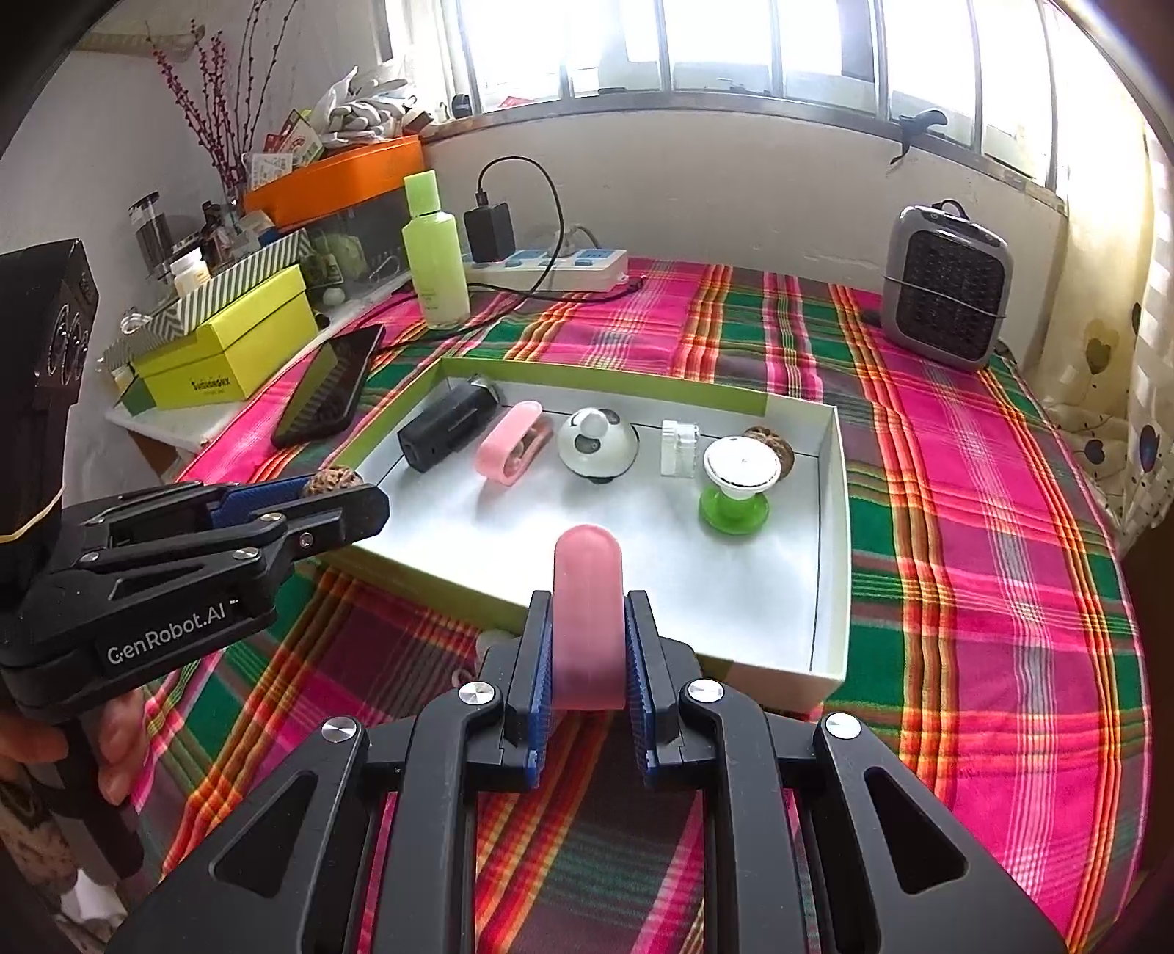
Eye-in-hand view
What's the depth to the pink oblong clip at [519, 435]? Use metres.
0.228 m
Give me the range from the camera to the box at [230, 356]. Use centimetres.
34.0 cm
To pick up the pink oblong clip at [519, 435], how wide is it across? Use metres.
0.026 m
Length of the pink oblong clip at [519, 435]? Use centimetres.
4.8 cm
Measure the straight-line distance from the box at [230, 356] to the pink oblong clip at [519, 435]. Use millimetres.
362 mm
